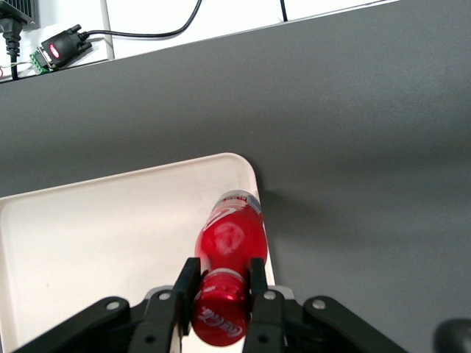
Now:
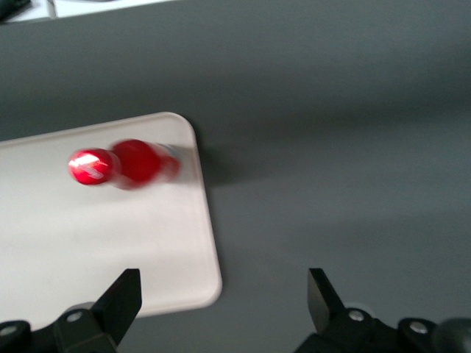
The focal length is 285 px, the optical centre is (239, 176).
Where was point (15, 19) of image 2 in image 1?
[76, 63]
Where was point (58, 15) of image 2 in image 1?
[115, 57]
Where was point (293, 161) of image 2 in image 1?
[368, 205]
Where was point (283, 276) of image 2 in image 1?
hidden
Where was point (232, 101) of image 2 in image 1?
[297, 139]
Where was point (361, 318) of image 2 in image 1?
on the gripper
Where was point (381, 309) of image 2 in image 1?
out of view
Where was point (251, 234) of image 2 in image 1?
[320, 288]
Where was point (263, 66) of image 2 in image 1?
[332, 99]
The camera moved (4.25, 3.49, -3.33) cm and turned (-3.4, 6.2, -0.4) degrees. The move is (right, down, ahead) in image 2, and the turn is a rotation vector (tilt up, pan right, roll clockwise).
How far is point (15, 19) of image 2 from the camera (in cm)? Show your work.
In image 1: (76, 63)
Lens distortion: small
With the camera's turn undone = (76, 63) rotated by (3.4, -6.2, 0.4) degrees = (28, 32)
Parallax in x = 28 − 15 = 13 px
Pixels from centre = 28 − 239 = -211 px
Depth = (focal length × move right − pixels from centre × move ahead) / parallax = (285 × 4.25 − (-211) × (-3.33)) / 13 = (1211.25 − 702.63) / 13 = 508.62 / 13 = 39.1 cm
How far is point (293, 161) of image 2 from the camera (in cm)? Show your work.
In image 1: (368, 205)
Lens distortion: small
With the camera's turn undone = (368, 205) rotated by (3.4, -6.2, 0.4) degrees = (332, 188)
Parallax in x = 332 − 293 = 39 px
Pixels from centre = 332 − 239 = 93 px
Depth = (focal length × move right − pixels from centre × move ahead) / parallax = (285 × 4.25 − 93 × (-3.33)) / 39 = (1211.25 − (-309.69)) / 39 = 1520.94 / 39 = 39.0 cm
